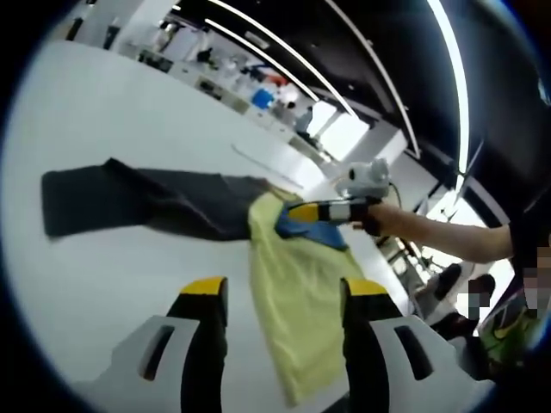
(1) Would the point at [397, 111] be more than 6 ft from the camera in this shot?
Solution: Yes.
(2) Does the camera see the point at [184, 72] at a greater distance than the point at [404, 140]?
Solution: No.
(3) What is the depth value of the point at [253, 137]?
Solution: 2.4 ft.
(4) Is the distance from the camera to the point at [145, 167] smaller than the distance from the camera to the point at [313, 89]?
Solution: Yes.
(5) The point at [242, 209] is how far from the camera?
Solution: 1.0 ft.
